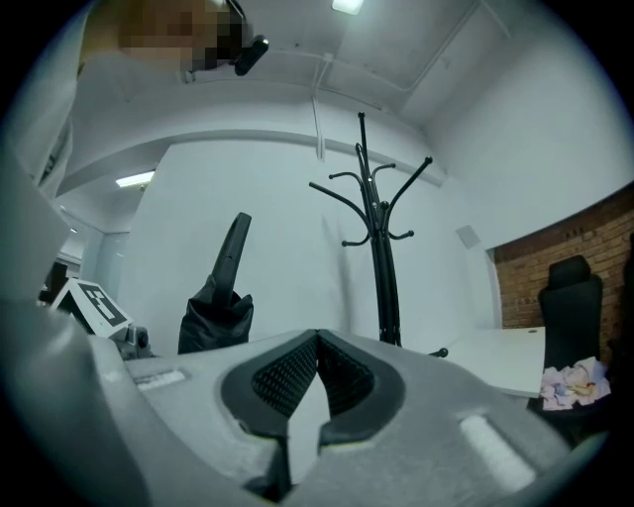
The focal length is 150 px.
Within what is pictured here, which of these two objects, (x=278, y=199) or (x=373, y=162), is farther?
(x=373, y=162)

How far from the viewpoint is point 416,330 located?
2.310 ft

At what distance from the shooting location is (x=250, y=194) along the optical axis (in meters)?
0.691

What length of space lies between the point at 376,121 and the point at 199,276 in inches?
80.30

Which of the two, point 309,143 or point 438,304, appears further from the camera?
point 309,143

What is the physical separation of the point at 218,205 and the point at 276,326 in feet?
2.030

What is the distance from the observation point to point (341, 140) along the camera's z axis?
0.941 meters

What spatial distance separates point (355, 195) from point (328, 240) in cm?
36.2

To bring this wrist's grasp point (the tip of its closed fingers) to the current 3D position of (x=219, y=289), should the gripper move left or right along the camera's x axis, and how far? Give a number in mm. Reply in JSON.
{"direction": "left", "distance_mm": 78}

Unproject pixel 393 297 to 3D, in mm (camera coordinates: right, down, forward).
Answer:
(197, 115, 358)

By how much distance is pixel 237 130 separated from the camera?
76.2cm

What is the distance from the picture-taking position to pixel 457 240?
108.3cm

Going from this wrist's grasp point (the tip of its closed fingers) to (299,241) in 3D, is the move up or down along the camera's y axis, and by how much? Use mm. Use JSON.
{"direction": "up", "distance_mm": 109}

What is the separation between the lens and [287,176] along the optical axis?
780 mm

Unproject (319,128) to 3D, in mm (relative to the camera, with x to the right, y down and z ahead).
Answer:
(10, -923, 915)

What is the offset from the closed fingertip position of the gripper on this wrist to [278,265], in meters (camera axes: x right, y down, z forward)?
(-0.160, 0.000, 0.517)

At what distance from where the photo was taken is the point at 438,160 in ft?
4.570

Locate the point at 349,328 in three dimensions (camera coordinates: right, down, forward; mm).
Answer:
(138, 332, 616)

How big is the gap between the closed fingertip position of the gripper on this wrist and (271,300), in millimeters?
519

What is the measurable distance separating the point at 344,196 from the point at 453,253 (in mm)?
1046

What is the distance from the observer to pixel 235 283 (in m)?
0.556

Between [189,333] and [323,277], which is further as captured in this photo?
[323,277]

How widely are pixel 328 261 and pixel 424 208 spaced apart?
990 millimetres

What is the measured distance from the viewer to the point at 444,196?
4.104 ft

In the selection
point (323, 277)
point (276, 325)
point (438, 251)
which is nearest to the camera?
point (276, 325)

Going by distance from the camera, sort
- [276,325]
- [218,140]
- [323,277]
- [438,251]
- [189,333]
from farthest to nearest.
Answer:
1. [438,251]
2. [218,140]
3. [323,277]
4. [276,325]
5. [189,333]

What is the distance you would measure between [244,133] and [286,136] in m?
0.294
